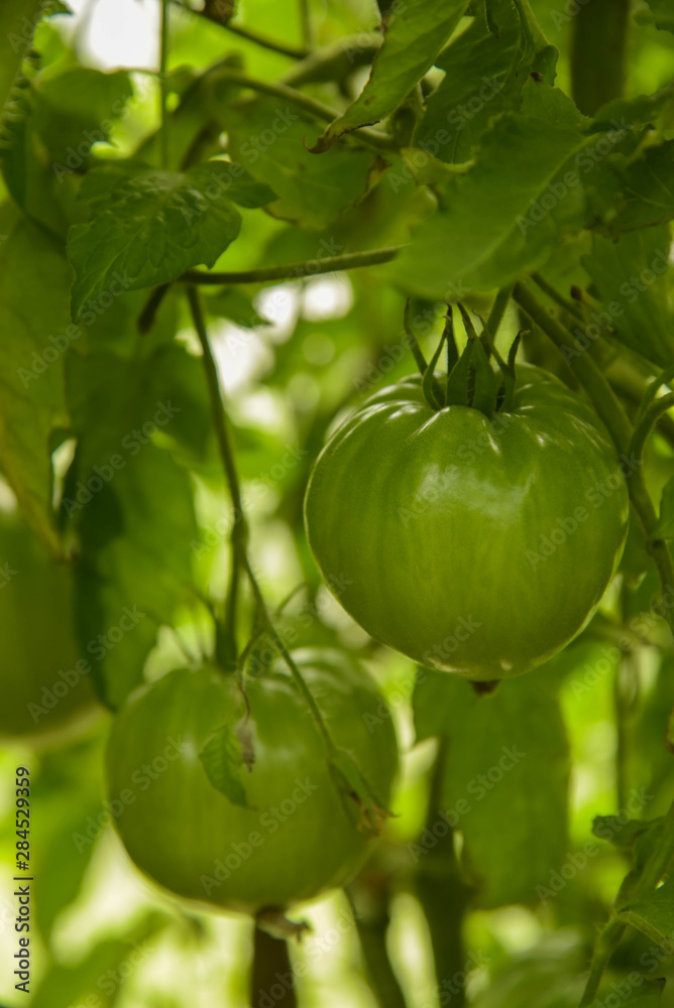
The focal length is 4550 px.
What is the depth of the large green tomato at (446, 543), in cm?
104.9
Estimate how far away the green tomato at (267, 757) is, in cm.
114.3
